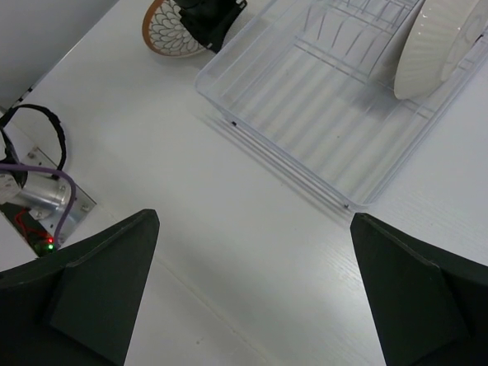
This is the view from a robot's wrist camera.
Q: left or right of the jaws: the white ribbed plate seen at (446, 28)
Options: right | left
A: right
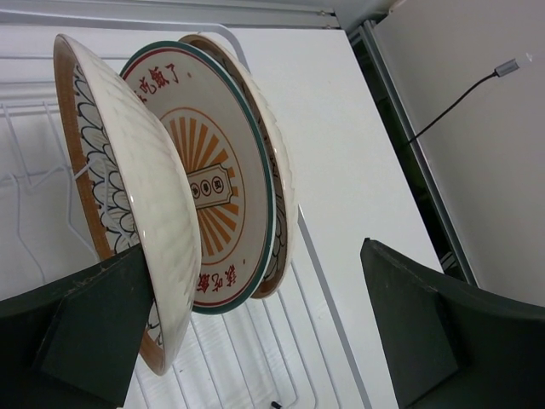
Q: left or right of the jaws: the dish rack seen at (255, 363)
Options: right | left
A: left
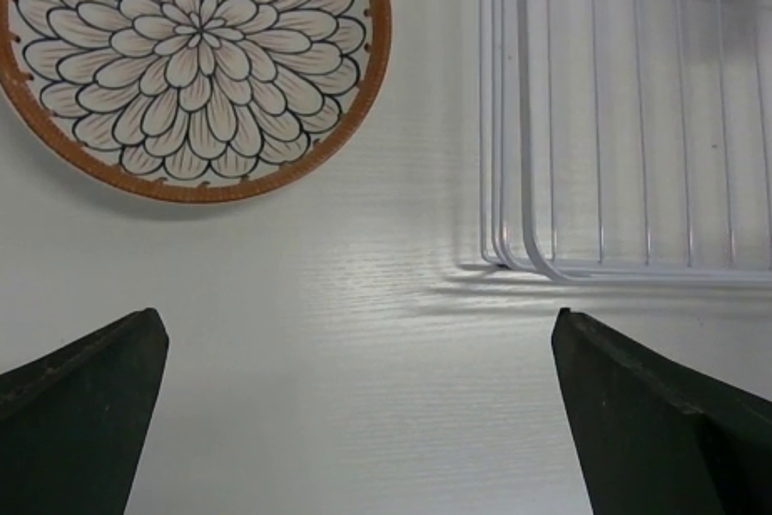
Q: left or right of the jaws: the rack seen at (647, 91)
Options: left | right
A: right
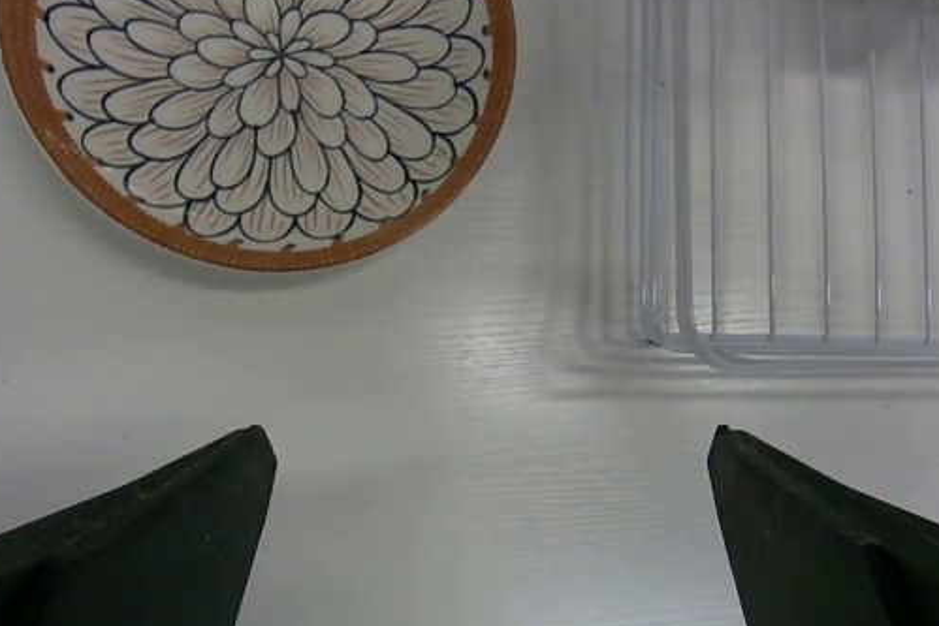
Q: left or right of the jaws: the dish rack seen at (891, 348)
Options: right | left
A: right
